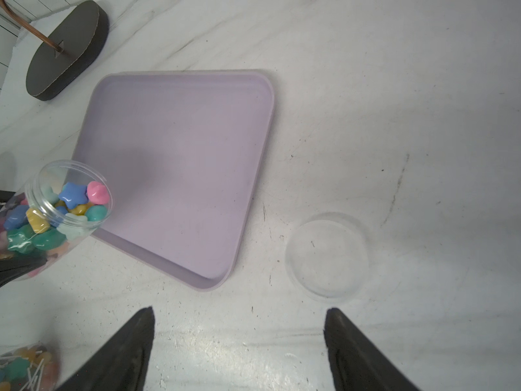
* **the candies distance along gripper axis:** 0.11 m.
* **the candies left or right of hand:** Left.
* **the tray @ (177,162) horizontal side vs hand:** Left.
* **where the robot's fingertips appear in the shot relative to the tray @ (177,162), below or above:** Below.
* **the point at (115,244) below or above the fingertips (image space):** Above.
